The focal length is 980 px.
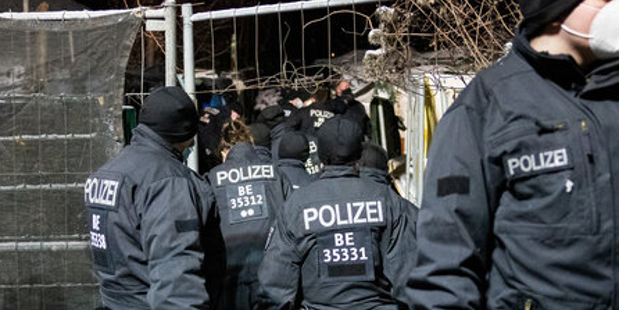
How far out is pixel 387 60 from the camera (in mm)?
6891

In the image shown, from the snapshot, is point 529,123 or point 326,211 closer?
point 529,123

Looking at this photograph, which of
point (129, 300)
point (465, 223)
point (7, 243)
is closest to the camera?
point (465, 223)

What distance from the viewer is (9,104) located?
519cm

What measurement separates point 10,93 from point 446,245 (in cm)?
316

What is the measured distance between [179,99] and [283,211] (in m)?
1.40

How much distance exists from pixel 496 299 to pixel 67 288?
2947mm

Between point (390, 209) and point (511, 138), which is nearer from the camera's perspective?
point (511, 138)

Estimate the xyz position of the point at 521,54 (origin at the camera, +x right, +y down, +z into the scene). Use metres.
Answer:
(0.64, -0.30, 3.05)

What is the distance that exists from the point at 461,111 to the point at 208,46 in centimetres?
1046

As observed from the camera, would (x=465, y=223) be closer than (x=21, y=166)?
Yes

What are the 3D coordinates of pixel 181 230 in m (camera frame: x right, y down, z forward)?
(-0.51, 0.30, 3.90)

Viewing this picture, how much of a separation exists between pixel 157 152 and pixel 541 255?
192cm

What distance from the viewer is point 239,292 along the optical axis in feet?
22.8

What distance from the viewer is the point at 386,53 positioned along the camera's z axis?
6.92m

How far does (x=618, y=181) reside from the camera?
282cm

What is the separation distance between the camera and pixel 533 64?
2992 millimetres

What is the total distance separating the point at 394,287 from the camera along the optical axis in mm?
5233

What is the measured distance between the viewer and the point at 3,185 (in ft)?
17.0

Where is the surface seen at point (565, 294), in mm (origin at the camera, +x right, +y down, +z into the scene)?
(715, 389, 2771)

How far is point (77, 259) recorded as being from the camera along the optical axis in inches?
204

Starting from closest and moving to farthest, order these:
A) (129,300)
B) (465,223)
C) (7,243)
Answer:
(465,223) < (129,300) < (7,243)

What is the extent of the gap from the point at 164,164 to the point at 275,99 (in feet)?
19.6
